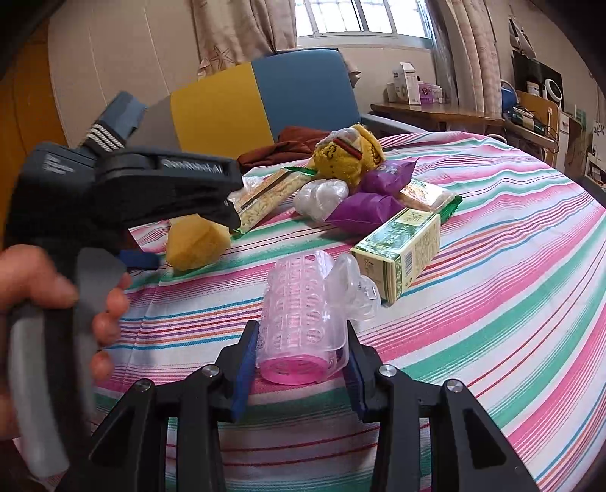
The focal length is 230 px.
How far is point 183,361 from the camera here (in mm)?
128

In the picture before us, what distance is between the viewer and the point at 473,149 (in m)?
0.32

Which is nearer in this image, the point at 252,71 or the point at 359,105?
the point at 252,71

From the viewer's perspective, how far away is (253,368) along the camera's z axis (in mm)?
91

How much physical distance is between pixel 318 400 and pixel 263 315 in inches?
2.02

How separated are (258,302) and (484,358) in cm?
14.8

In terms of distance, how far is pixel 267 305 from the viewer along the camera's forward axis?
117 mm

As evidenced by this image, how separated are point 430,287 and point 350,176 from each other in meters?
0.14

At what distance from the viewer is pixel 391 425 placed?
0.161ft

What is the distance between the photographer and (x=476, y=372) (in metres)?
0.08

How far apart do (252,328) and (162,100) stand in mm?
1125

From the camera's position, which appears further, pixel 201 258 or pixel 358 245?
pixel 201 258

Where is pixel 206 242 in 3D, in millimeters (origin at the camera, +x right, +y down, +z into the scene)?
(-81, -19, 195)

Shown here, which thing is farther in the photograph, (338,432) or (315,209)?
(315,209)

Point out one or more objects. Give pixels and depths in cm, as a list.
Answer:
- ribbed pink plastic roller [299,326]: 10.0 cm

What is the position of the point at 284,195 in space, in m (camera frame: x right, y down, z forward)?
(-0.014, -0.073, 0.241)

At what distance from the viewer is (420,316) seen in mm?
120

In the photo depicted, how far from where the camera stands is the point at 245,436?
0.09m
